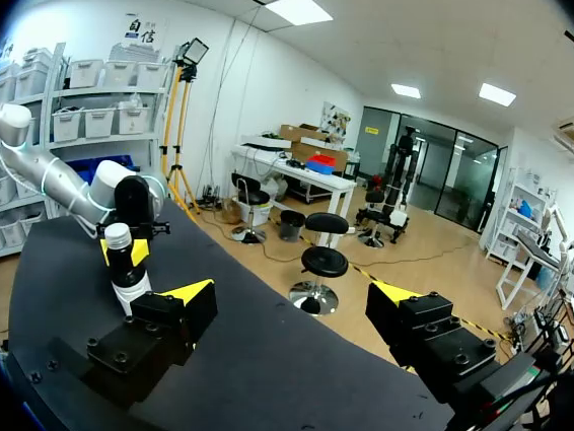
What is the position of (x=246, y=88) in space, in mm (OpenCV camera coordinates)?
(-515, -1583, 2308)

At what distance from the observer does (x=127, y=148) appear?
1644 mm

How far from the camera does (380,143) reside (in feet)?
14.234

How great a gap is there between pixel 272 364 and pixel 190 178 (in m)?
2.420

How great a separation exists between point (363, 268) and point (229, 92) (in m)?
2.427

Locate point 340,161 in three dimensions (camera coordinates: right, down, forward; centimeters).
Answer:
(78.2, -79.4, 301.7)

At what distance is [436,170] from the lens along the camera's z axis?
3.625m

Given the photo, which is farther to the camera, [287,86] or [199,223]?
[287,86]

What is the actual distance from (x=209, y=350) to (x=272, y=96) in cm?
299.0

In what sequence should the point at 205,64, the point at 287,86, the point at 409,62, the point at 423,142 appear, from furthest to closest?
the point at 423,142, the point at 287,86, the point at 409,62, the point at 205,64

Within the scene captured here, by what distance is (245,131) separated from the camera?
259.9 centimetres

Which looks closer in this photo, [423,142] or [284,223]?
[284,223]

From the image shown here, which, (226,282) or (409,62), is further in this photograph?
(409,62)

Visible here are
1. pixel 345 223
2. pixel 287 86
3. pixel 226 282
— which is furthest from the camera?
pixel 287 86

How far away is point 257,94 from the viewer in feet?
8.035

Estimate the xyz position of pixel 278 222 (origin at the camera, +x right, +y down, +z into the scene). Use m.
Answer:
(-0.099, 0.081, 2.452)

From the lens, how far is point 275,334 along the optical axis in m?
0.350

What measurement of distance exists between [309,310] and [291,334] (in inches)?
40.11

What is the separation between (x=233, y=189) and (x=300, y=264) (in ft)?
5.167

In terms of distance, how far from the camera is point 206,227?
209.4 centimetres

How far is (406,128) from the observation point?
223.0 centimetres

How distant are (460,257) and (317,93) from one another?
3430mm

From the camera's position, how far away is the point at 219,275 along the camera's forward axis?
0.477 m
